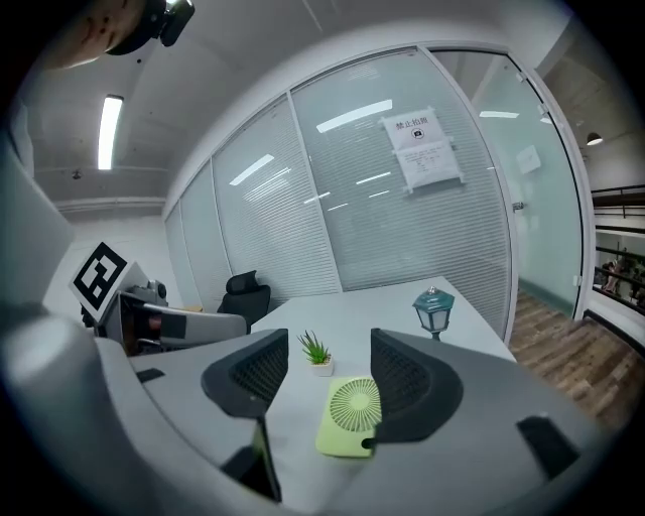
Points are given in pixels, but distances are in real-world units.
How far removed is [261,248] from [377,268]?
2.884 ft

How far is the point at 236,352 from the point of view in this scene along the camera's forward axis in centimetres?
5.8

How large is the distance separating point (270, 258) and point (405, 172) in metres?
1.07

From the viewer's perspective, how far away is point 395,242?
80.7 cm

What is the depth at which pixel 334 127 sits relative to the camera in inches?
32.09

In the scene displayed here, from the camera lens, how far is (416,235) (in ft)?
2.49

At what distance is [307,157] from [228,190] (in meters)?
0.90

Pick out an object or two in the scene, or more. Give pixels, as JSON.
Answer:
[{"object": "fan", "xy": [353, 414]}]

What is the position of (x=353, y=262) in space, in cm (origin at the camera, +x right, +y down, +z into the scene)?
(16.4, 3.9, 91.4)

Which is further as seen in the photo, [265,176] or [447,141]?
[265,176]

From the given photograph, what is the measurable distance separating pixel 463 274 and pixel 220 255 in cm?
202.4

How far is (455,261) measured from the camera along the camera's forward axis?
692mm

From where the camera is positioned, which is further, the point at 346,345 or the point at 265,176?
the point at 265,176

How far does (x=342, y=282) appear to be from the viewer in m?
0.96

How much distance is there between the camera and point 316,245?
0.97 meters

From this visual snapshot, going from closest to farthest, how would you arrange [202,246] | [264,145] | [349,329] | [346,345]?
[346,345] < [349,329] < [264,145] < [202,246]

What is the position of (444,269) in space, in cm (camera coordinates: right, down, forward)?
(65.7, 7.5, 71.8)

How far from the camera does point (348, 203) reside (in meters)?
0.87
